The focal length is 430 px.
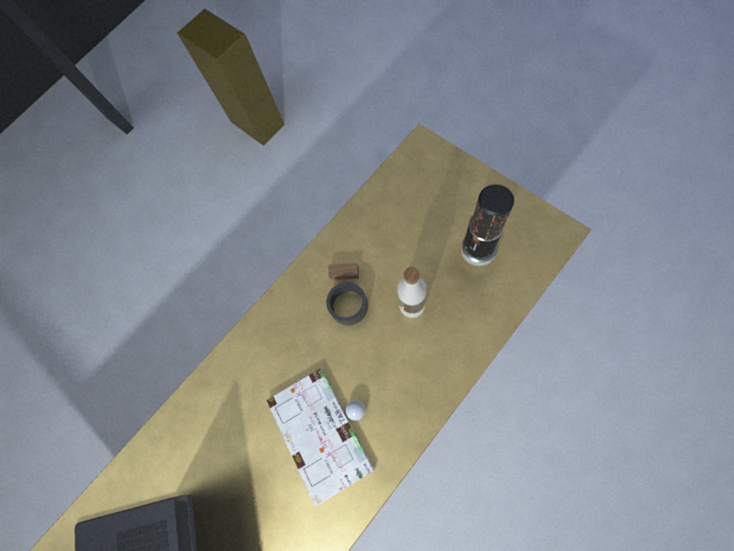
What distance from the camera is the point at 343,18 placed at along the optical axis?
7.963 ft

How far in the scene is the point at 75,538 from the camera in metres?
0.94

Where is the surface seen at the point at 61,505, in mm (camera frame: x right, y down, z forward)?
(-1231, 925, 1744)

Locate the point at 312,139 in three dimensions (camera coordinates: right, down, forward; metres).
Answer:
(-0.276, -0.688, 2.189)

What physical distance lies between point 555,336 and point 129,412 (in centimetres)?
180.2

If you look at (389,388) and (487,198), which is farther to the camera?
(389,388)

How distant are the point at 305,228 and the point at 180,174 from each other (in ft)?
2.44

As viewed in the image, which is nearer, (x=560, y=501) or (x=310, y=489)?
(x=310, y=489)

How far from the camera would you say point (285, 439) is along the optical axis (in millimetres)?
948

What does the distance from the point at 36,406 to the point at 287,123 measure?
68.33 inches

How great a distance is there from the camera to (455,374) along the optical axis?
97.6 centimetres

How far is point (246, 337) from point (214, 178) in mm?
1371

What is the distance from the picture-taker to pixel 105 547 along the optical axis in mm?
924

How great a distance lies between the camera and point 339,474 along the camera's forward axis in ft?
3.00

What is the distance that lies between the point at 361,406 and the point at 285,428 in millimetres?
177

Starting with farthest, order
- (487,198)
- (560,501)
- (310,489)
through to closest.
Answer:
1. (560,501)
2. (310,489)
3. (487,198)

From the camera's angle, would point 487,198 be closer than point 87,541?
Yes

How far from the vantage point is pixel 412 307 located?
36.77 inches

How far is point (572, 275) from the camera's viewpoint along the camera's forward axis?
1831 millimetres

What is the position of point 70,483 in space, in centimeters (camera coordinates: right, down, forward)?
(-121.1, 84.8, 176.8)

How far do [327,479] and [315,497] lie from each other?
0.135ft

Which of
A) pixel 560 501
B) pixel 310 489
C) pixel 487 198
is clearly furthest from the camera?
pixel 560 501

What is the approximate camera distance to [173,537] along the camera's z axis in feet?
3.01
